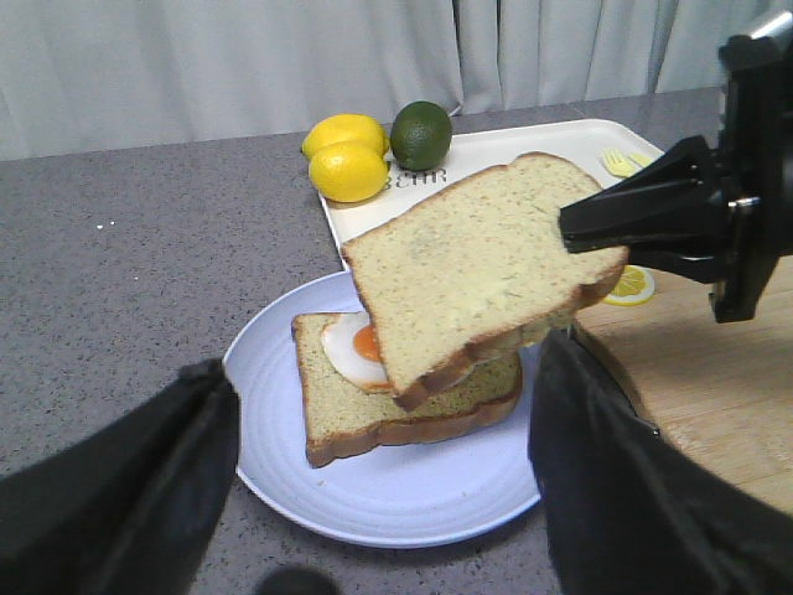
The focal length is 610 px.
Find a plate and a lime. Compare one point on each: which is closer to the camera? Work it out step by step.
Plate: at (441, 492), depth ≈ 33.8 cm
Lime: at (423, 124), depth ≈ 62.5 cm
Comparison: 33.8 < 62.5
Closer: plate
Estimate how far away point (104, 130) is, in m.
0.71
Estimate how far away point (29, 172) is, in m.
0.68
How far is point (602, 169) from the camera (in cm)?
65.8
